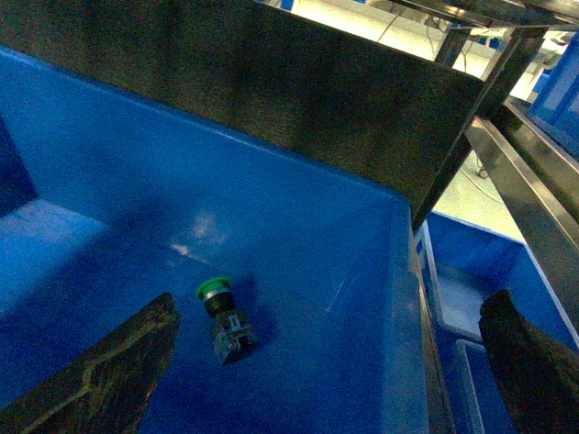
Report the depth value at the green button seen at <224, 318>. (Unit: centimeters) Approx. 35.2 cm
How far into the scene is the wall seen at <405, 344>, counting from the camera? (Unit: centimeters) Approx. 19.3 cm
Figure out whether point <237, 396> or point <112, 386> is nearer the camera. Point <112, 386>
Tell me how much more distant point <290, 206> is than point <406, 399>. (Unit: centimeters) Approx. 18.3 cm
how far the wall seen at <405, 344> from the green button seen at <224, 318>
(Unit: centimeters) Approx. 20.4 cm
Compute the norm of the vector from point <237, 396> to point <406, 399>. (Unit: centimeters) Approx. 19.7 cm
